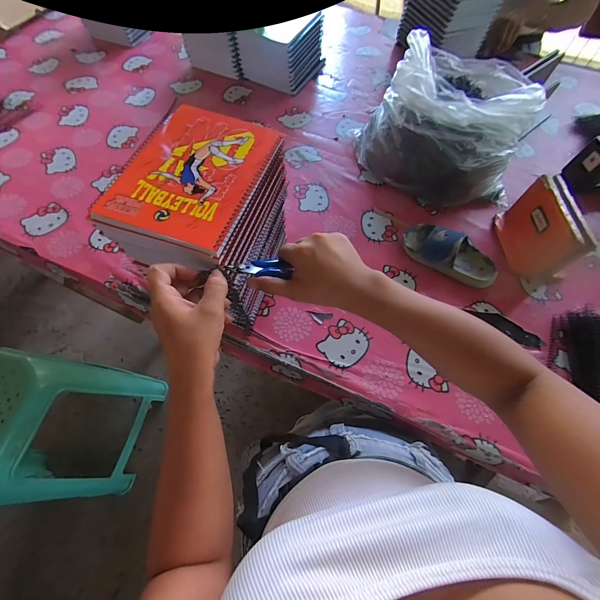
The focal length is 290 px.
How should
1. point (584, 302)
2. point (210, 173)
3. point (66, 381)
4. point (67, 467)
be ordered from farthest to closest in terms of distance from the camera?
point (67, 467), point (66, 381), point (584, 302), point (210, 173)

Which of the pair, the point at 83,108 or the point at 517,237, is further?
the point at 83,108

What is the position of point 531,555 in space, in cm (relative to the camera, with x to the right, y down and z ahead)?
(13.0, 14.3, 16.2)

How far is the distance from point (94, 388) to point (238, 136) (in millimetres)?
866

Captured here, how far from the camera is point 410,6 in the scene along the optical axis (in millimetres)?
836

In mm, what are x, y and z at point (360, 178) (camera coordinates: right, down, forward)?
(138, -280, 665)

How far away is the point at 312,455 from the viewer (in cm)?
36.7

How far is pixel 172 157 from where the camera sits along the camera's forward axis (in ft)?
1.12

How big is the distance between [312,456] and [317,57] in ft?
3.27

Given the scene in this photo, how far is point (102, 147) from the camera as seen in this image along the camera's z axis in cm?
67.7

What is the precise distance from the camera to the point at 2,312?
4.536ft

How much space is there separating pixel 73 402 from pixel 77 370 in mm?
544

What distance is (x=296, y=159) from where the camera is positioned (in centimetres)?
68.3

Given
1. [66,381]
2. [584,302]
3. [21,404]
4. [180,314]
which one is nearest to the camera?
[180,314]

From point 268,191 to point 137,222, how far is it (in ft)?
0.53

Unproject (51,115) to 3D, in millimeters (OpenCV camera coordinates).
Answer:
(-615, -457, 715)

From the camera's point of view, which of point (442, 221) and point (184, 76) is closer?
point (442, 221)

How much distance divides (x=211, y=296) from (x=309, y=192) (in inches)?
17.75

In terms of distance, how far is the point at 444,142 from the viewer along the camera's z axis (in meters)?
0.54

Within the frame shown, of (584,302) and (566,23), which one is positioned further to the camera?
(566,23)

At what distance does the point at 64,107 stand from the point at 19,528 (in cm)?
144.4

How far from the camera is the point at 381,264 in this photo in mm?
571

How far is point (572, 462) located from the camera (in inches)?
9.19
